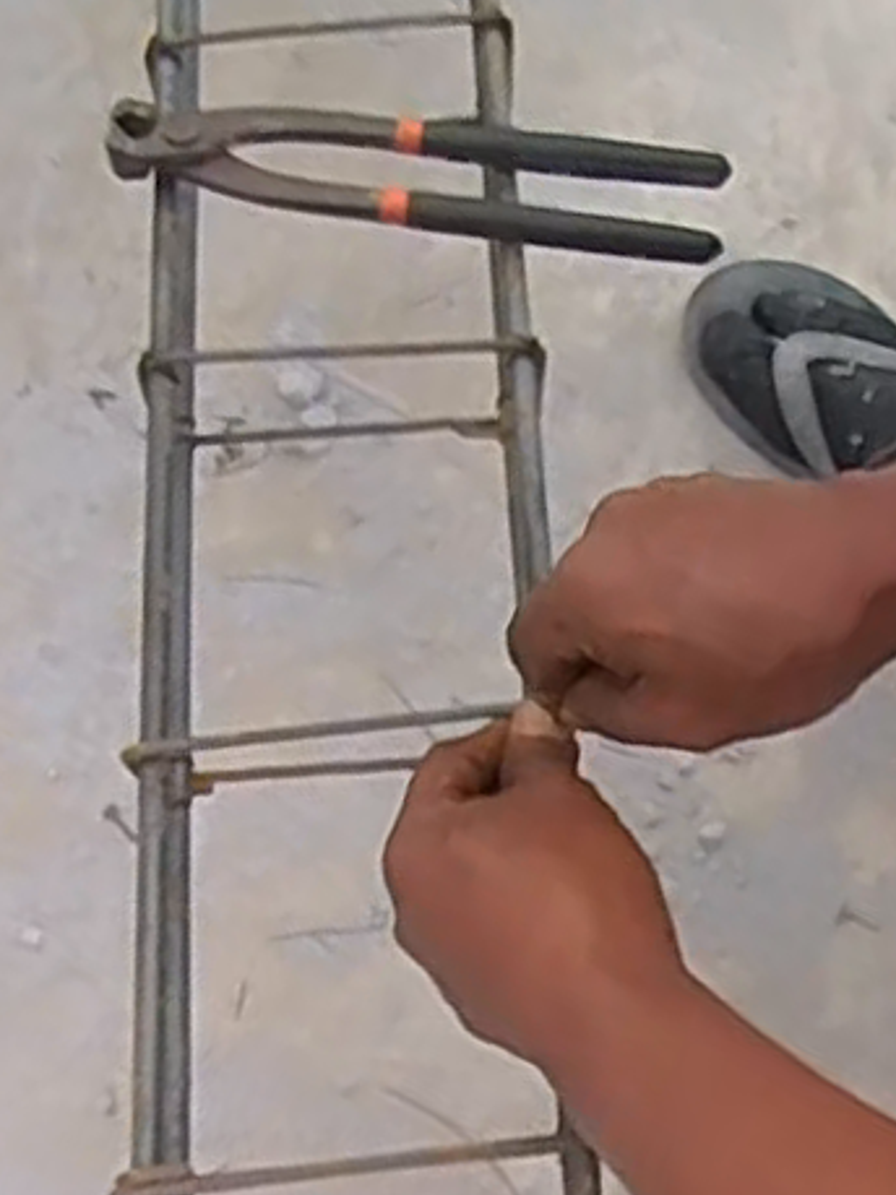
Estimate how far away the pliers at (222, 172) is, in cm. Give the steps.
Edges: (107, 155), (715, 235)
Physical size across the view ≈ 22.4 cm
Size in pixels = sqrt((715 - 107)^2 + (235 - 155)^2) = 613 px
Focal length ≈ 1560 px
Distance from the camera = focal length * physical size / size in pixels = 1560 * 22.4 / 613 = 57.0 cm
